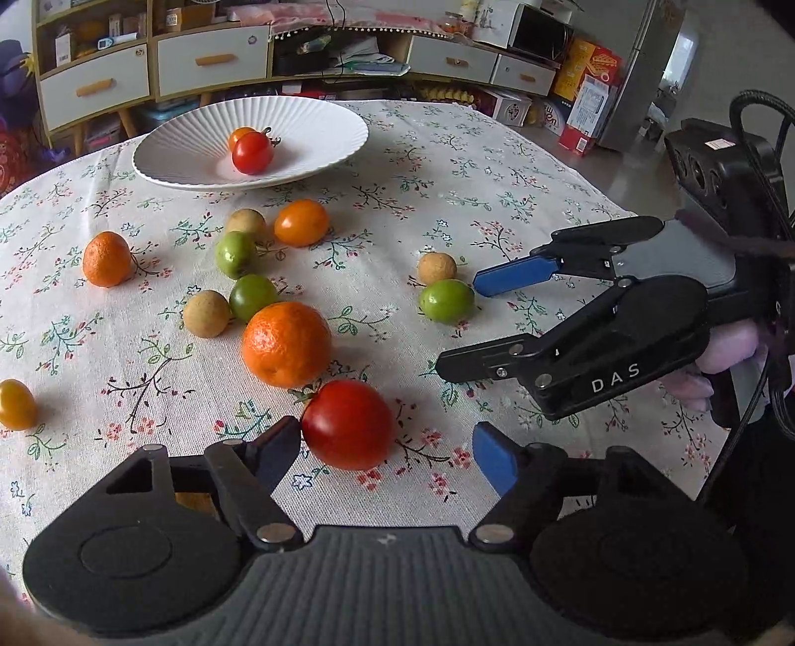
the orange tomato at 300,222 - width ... 0.04 metres.
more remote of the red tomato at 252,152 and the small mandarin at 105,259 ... The red tomato.
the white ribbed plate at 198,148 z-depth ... 0.28 metres.
